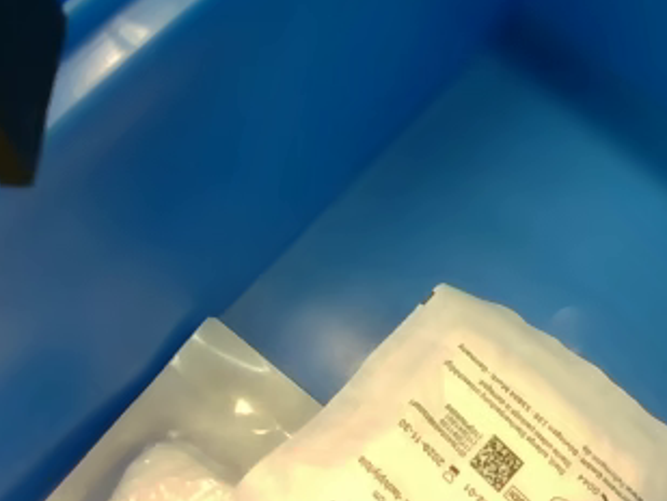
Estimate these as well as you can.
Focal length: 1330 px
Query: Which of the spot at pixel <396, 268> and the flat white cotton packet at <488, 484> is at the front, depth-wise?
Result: flat white cotton packet at <488, 484>
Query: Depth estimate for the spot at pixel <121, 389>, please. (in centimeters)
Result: 29.4
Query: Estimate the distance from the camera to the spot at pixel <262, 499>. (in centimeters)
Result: 27.2
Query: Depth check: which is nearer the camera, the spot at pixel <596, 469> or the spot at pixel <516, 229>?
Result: spot at pixel <596, 469>
